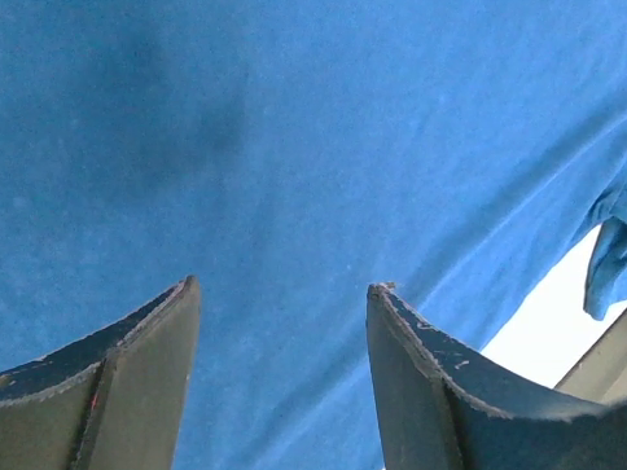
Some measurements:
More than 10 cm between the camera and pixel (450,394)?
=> nope
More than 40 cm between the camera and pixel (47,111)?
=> nope
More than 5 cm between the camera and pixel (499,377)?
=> yep
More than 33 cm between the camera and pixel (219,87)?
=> nope
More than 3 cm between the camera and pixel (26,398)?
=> yep
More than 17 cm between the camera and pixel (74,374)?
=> nope
